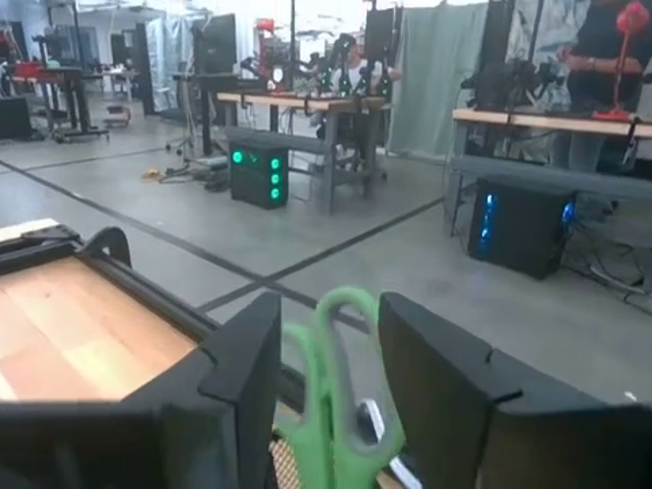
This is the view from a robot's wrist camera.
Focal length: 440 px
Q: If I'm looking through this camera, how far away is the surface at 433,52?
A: The depth is 4.35 metres.
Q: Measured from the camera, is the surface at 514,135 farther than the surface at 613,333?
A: Yep
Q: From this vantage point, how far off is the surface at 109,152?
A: Depth: 4.88 metres.
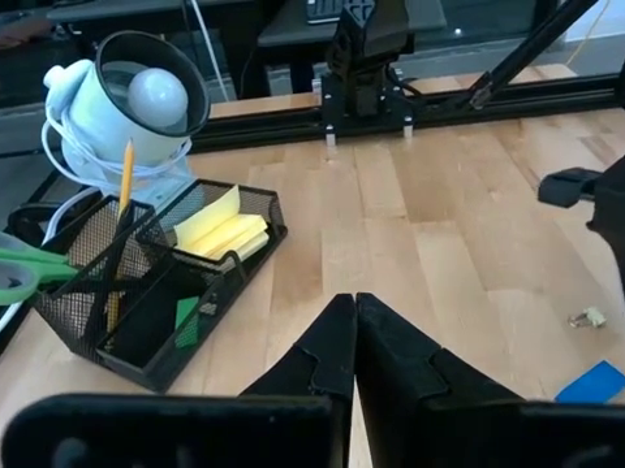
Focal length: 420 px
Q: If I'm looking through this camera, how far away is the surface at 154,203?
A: The depth is 0.47 metres.
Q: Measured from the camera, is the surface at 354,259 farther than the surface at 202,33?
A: Nope
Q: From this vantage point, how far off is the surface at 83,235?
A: Depth: 0.35 metres.
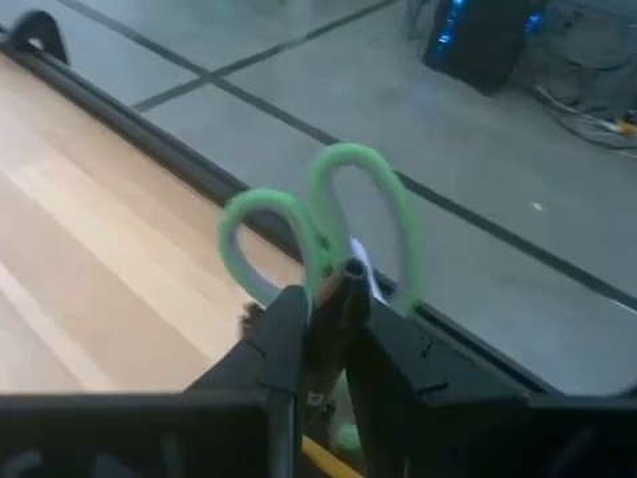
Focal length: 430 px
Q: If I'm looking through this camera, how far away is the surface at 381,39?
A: The depth is 2.71 metres.
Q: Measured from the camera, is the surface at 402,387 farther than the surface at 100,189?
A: Nope
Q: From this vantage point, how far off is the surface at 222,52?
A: Depth: 2.27 metres.
